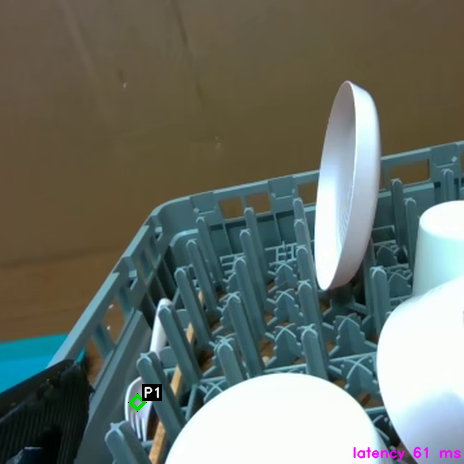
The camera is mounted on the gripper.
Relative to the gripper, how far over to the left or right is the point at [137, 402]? Left: 11.4 cm.
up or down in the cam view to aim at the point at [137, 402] Down.
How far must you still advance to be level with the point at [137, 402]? 16.3 cm.
